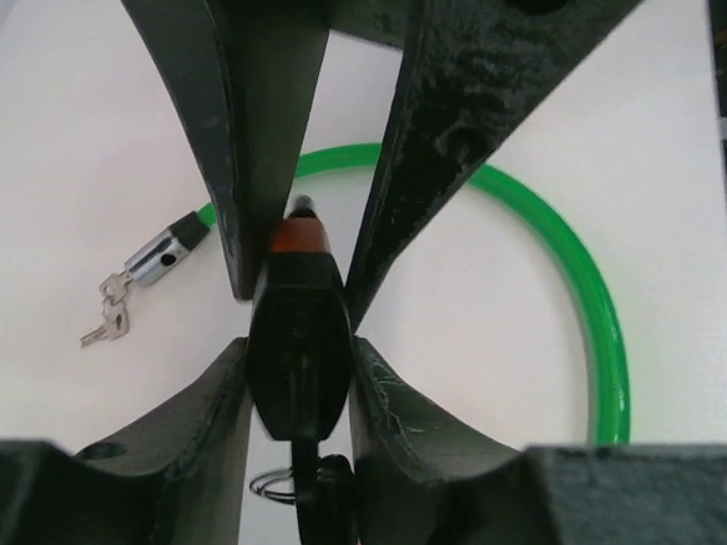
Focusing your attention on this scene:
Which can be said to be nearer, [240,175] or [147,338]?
[240,175]

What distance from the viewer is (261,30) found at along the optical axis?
10.1 cm

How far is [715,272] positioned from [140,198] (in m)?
0.354

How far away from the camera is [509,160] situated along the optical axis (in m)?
0.298

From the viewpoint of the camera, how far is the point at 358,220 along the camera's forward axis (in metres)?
0.312

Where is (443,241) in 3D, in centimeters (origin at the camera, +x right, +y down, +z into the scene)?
(4.1, -1.6, 28.7)

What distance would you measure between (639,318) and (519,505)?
0.228 meters

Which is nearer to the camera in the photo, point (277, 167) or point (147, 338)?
point (277, 167)

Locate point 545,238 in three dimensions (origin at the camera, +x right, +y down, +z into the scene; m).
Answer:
(0.087, -0.016, 0.268)

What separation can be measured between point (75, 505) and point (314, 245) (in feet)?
0.314

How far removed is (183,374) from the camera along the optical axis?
307 mm

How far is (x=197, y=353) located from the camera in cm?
31.0

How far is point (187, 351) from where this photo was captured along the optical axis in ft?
1.028

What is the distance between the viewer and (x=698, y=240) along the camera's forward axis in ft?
0.816

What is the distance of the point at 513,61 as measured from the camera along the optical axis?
0.074m

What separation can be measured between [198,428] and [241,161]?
0.186ft

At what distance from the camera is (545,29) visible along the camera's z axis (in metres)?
0.068

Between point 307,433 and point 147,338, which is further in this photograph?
point 147,338

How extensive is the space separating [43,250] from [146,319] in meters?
0.142

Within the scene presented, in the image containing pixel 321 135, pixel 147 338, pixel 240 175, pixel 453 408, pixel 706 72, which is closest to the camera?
pixel 240 175

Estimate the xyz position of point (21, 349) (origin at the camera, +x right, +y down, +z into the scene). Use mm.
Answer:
(-247, 56, 362)

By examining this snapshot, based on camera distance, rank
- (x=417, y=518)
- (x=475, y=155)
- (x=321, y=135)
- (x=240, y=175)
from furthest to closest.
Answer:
(x=321, y=135) → (x=240, y=175) → (x=475, y=155) → (x=417, y=518)

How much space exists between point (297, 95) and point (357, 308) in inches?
2.19
